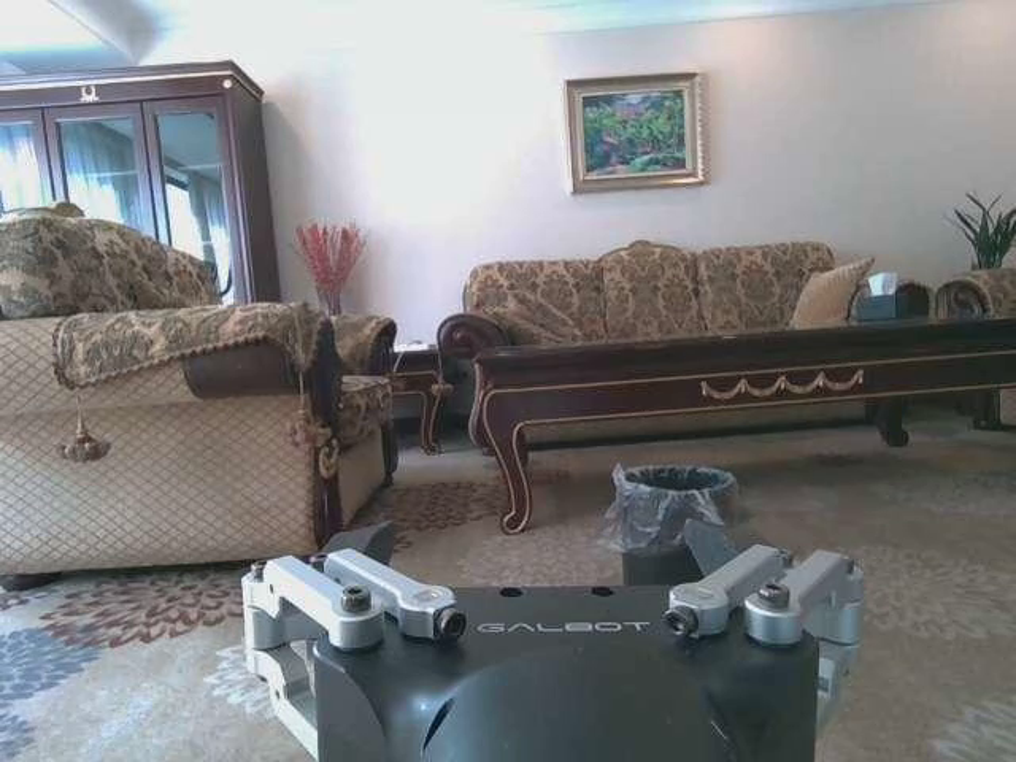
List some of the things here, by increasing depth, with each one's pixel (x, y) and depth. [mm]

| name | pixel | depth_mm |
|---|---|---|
| black trash can | [650, 510] | 1118 |
| brown floral sofa | [145, 419] | 1478 |
| dark wooden coffee table | [519, 389] | 1716 |
| tissue box | [904, 305] | 2073 |
| beige patterned armchair | [369, 453] | 2075 |
| brown floral sofa | [977, 292] | 2555 |
| wooden side table | [416, 369] | 2947 |
| beige throw pillow | [527, 319] | 2970 |
| beige throw pillow | [826, 300] | 3102 |
| dark wooden cabinet | [175, 154] | 3305 |
| brown floral sofa | [637, 291] | 3440 |
| green potted plant | [991, 235] | 3470 |
| red dried flower | [330, 253] | 3598 |
| framed painting | [627, 132] | 3651 |

